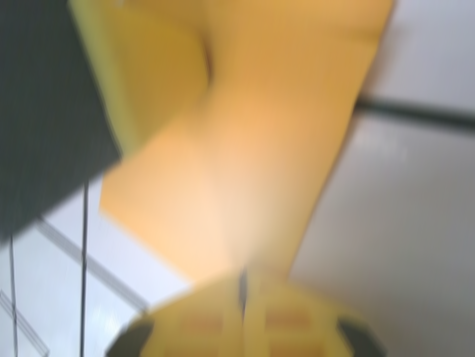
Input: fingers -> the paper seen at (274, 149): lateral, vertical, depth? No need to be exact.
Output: 9mm right, 43mm up and 11mm forward to get there.
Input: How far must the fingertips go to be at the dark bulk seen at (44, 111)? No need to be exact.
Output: approx 72mm
